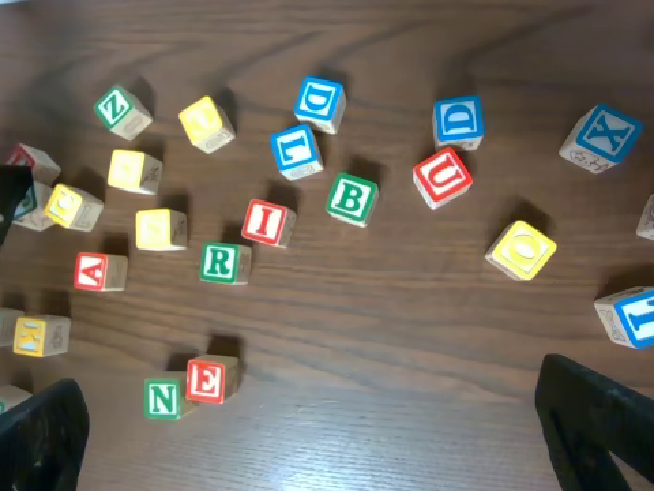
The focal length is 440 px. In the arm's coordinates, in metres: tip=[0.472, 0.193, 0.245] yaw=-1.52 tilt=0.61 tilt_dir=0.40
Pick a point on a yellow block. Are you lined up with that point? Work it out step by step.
Yellow block: pixel (200, 117)
Going straight down, the gripper lands at: (375, 336)
Offset right in the picture ~ -0.132 m
Offset up in the picture ~ 0.169 m
Picture right, in the arm's axes = (cos(yaw), sin(yaw)) = (cos(-1.52), sin(-1.52)) = (0.051, -0.999)
Picture up, in the arm's axes = (-sin(yaw), cos(yaw)) = (0.999, 0.051)
Move = offset right * picture right + offset up * picture up = -0.132 * (0.051, -0.999) + 0.169 * (0.999, 0.051) = (0.162, 0.140) m
New position = tip + move = (0.472, 0.193) + (0.162, 0.140) = (0.634, 0.333) m
Length of the move = sqrt(0.162**2 + 0.140**2) = 0.214 m
Lined up (within 0.02 m)? 0.214 >= 0.02, so no
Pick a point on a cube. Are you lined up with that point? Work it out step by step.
Cube: pixel (522, 251)
Going straight down, the gripper lands at: (375, 336)
Offset right in the picture ~ 0.098 m
Offset up in the picture ~ 0.058 m
Picture right, in the arm's axes = (cos(yaw), sin(yaw)) = (cos(-1.52), sin(-1.52)) = (0.051, -0.999)
Picture up, in the arm's axes = (-sin(yaw), cos(yaw)) = (0.999, 0.051)
Move = offset right * picture right + offset up * picture up = 0.098 * (0.051, -0.999) + 0.058 * (0.999, 0.051) = (0.063, -0.095) m
New position = tip + move = (0.472, 0.193) + (0.063, -0.095) = (0.535, 0.098) m
Length of the move = sqrt(0.063**2 + (-0.095)**2) = 0.114 m
Lined up (within 0.02 m)? 0.114 >= 0.02, so no
